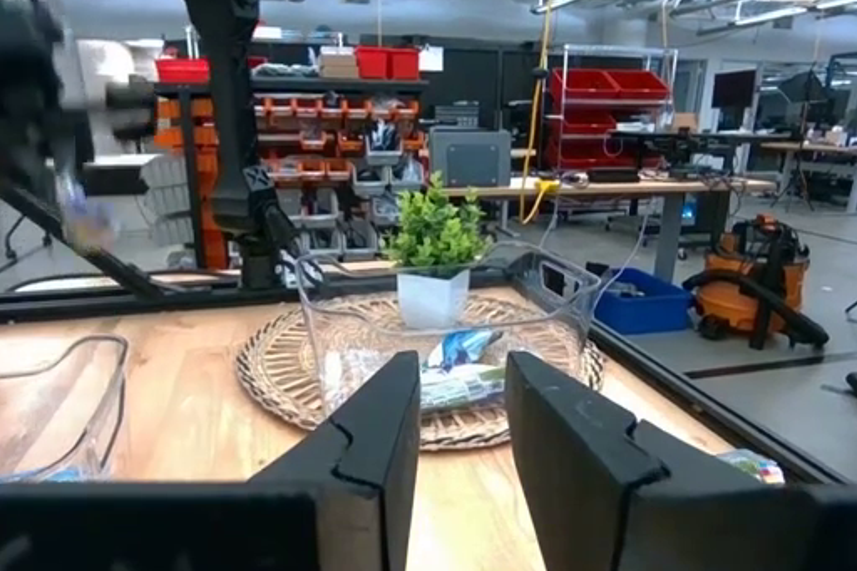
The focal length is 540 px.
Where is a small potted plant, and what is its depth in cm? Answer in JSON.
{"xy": [436, 245], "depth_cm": 60.2}
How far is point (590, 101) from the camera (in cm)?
415.6
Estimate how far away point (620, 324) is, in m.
2.981
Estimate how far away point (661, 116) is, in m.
4.311
